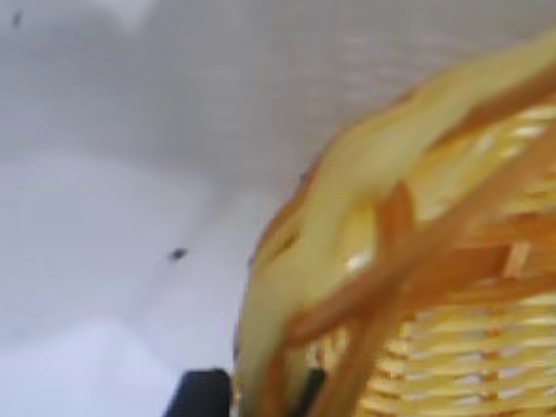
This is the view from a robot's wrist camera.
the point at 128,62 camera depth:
18.6cm.
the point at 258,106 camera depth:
19.6cm.
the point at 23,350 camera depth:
20.4cm.
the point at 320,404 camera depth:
11.0cm.
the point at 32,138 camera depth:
18.7cm.
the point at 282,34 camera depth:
19.2cm.
